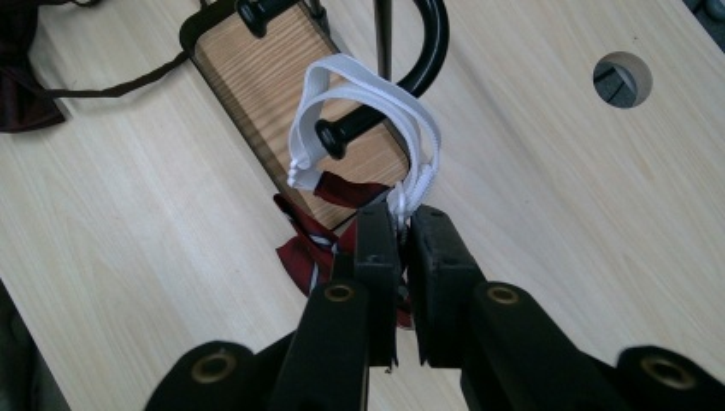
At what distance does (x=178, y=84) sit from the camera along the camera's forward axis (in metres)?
0.310

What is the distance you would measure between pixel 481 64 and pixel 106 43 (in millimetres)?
318

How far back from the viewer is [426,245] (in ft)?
0.276

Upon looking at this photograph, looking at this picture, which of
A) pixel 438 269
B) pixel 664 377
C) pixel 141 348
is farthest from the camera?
pixel 141 348

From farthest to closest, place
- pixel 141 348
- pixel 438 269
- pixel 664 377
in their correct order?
pixel 141 348 → pixel 438 269 → pixel 664 377

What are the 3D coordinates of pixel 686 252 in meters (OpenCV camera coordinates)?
(0.259, 0.038, 0.294)

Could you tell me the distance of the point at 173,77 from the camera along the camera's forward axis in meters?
0.311

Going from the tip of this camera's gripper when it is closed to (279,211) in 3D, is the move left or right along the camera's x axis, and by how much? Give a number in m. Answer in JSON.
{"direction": "left", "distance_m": 0.075}

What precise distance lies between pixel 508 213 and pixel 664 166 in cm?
13.4

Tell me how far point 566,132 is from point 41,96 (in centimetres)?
41.9

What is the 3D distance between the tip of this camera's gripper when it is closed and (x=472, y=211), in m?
0.203

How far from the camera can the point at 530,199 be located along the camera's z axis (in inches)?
11.77

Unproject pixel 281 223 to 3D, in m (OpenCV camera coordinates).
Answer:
(-0.065, 0.015, 0.298)

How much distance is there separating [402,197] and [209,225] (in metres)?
0.235

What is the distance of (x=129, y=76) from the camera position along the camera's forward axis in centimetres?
31.1

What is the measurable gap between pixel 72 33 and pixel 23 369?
1.012 ft

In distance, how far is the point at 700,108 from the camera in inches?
12.01

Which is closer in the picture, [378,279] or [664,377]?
[664,377]

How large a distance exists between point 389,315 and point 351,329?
1.7 cm

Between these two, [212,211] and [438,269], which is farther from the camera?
[212,211]

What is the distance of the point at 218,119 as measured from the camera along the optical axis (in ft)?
1.007

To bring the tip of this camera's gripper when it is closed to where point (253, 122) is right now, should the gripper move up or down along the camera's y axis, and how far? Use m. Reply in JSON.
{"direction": "up", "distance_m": 0.073}

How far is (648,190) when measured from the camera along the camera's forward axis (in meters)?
0.299

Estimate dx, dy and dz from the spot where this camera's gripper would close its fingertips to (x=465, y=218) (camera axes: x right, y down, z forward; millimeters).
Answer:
(74, 4, 186)

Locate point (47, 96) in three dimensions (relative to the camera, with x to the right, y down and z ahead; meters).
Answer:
(-0.247, -0.085, 0.290)

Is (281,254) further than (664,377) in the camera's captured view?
Yes

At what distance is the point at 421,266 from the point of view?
8.4 centimetres
